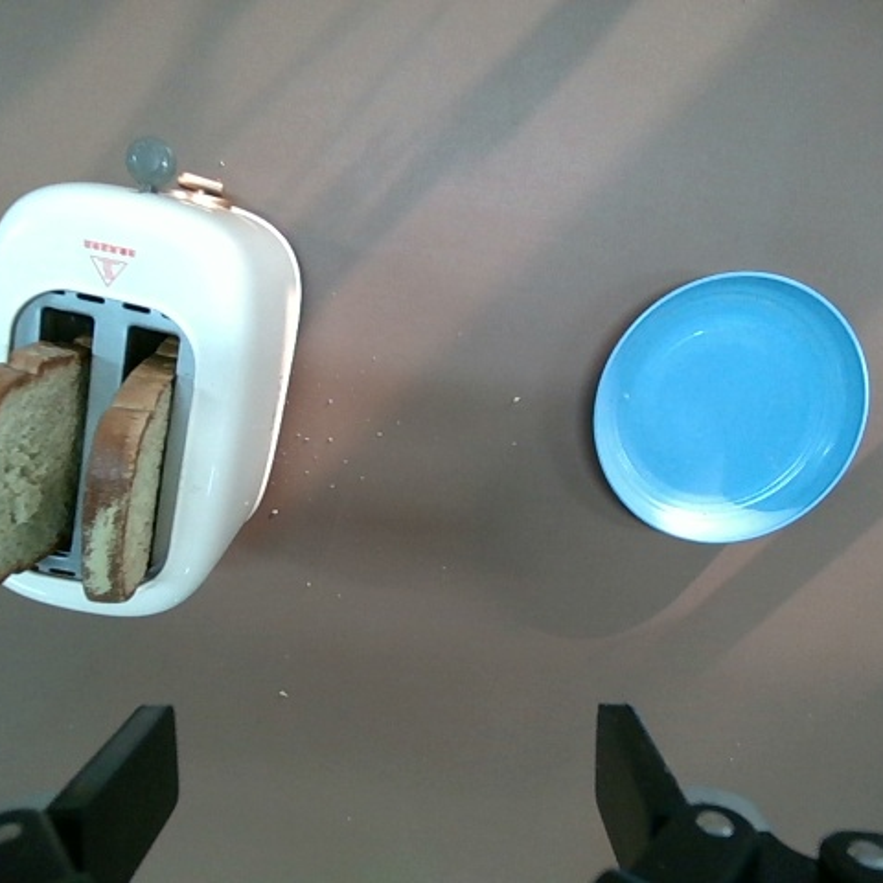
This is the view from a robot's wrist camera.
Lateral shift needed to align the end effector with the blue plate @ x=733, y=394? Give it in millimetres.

230 millimetres right.

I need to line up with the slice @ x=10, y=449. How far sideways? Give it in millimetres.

175 millimetres left.

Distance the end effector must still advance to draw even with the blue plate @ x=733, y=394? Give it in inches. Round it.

15 inches.

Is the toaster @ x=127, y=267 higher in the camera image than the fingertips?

Yes.

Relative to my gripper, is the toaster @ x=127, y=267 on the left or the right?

Left.

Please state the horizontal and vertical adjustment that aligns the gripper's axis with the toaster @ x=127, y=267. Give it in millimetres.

134 millimetres left, then 132 millimetres up.

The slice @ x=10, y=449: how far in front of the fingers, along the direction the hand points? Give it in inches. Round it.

6 inches.

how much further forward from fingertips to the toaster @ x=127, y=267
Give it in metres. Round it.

0.18 metres.

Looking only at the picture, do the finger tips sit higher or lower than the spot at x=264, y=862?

Higher.

